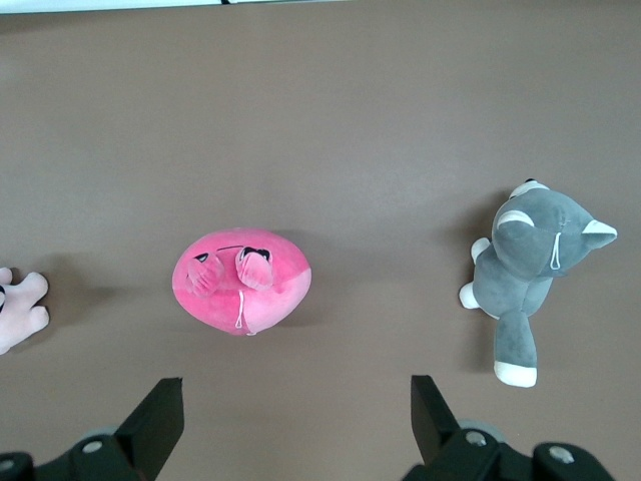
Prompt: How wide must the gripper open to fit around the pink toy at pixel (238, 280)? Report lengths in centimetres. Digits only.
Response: 16.3

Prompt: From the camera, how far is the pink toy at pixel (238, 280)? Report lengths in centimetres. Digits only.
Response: 47.0

